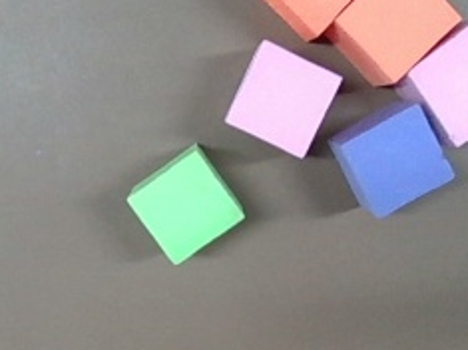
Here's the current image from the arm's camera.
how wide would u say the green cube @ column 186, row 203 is Measured across, the green cube @ column 186, row 203 comes to 0.061 m.
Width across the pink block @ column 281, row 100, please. The physical width of the pink block @ column 281, row 100 comes out to 0.058 m.
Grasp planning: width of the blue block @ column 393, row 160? Width-wise, the blue block @ column 393, row 160 comes in at 0.065 m.
